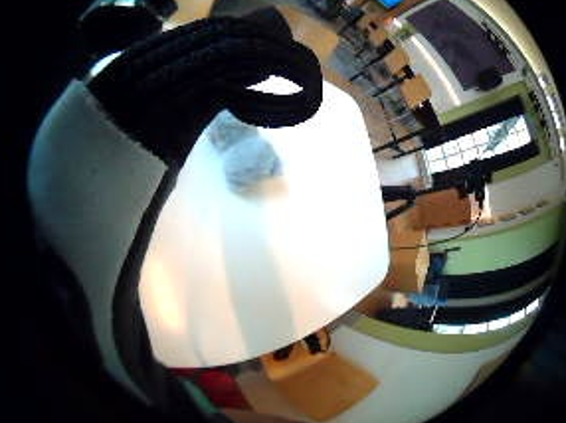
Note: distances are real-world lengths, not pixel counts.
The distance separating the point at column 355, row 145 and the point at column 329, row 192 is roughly 186 millimeters.
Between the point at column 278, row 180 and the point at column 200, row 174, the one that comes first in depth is the point at column 200, row 174.
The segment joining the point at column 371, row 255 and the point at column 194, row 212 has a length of 414 millimeters.
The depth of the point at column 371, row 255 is 355 millimeters.
